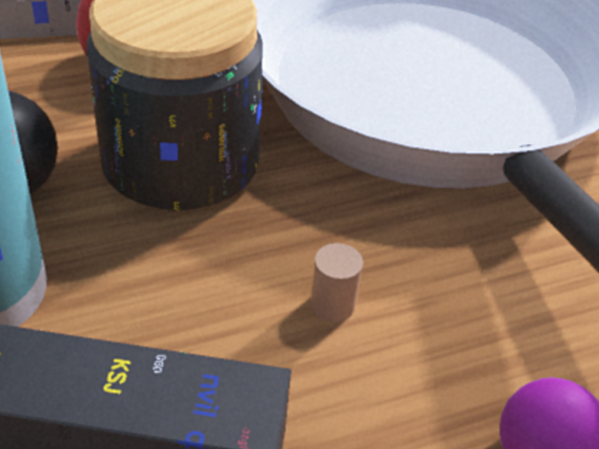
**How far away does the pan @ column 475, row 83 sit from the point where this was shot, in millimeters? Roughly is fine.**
550

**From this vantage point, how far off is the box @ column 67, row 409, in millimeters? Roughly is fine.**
314

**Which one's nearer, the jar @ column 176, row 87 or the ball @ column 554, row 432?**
ball

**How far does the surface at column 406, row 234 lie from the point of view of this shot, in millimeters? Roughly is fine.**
455

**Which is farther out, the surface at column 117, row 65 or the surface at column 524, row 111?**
surface at column 524, row 111

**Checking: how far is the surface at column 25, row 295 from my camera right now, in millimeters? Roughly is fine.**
389

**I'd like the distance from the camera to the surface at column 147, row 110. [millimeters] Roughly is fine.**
405

